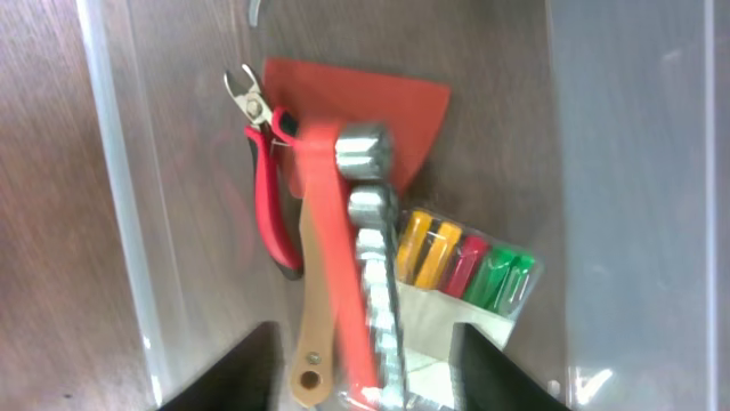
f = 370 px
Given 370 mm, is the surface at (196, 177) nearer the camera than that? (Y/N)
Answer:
Y.
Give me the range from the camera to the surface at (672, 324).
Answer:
210 mm.
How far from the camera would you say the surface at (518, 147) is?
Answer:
205 mm.
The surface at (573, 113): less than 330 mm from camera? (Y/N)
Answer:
Y.
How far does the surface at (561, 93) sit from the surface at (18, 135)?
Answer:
305 mm.
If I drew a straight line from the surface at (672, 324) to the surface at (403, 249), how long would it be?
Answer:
166 mm.
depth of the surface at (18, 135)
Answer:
209 mm.
